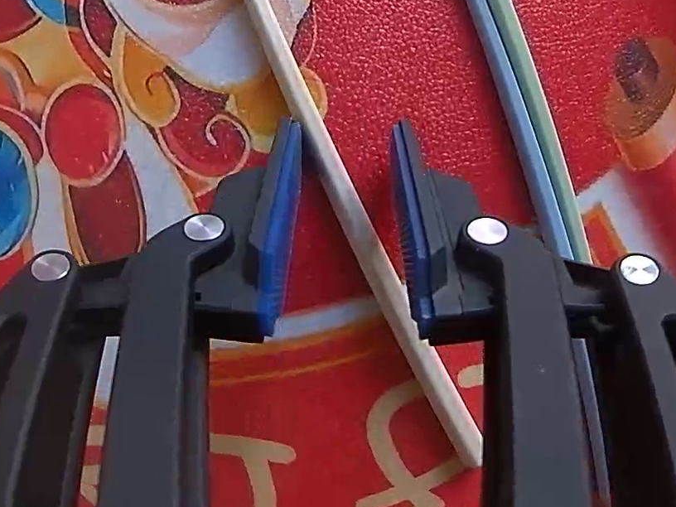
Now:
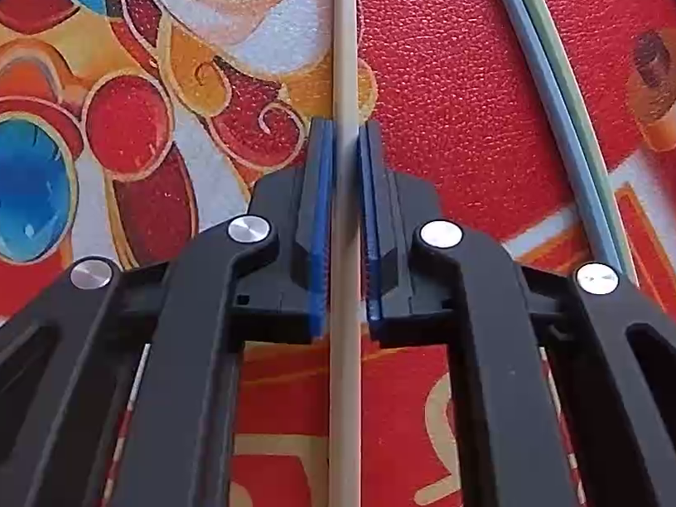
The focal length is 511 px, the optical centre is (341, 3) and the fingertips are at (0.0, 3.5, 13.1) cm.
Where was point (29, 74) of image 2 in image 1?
out of view
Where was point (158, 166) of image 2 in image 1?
[110, 173]
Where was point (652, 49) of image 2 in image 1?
[637, 59]
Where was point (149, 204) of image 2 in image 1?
[101, 208]
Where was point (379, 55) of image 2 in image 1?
[331, 67]
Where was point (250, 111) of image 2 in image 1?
[197, 122]
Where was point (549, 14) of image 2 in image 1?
[519, 23]
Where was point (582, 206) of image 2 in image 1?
[544, 228]
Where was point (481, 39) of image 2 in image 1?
[443, 49]
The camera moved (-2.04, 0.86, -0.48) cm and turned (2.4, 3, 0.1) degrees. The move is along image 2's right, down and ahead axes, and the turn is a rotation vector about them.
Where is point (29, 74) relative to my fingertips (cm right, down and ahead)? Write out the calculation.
Same point in image 1: out of view, so can't triangulate
Depth by eye ~ 12.1 cm
Right of the camera ~ -8.6 cm
Down from the camera ~ 1.9 cm
Offset = (right, down, depth) - fingertips = (-8.6, 1.9, 12.1) - (0.0, 3.5, 13.1) = (-8.6, -1.6, -1.0) cm
Would closing now pinch that exact spot? no
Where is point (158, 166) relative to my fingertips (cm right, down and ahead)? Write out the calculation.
Same point in image 1: (110, 173)
Lens distortion: too large to triangulate
Depth by eye ~ 11.9 cm
Right of the camera ~ -4.6 cm
Down from the camera ~ 4.1 cm
Offset = (right, down, depth) - fingertips = (-4.6, 4.1, 11.9) - (0.0, 3.5, 13.1) = (-4.6, 0.6, -1.2) cm
Would closing now pinch that exact spot? maybe
